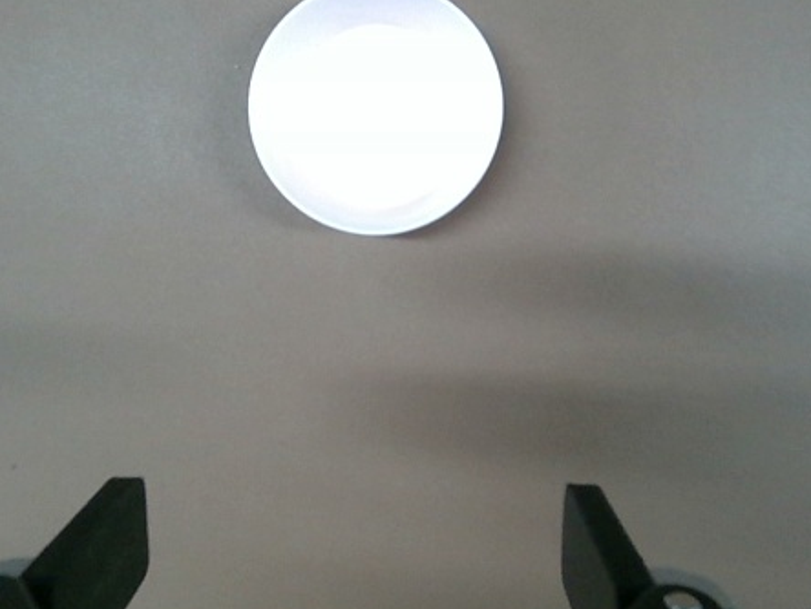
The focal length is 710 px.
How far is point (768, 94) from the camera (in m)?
0.370
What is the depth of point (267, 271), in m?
0.387
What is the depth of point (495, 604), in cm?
39.8
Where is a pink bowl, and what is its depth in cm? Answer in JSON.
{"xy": [377, 108], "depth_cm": 37.2}
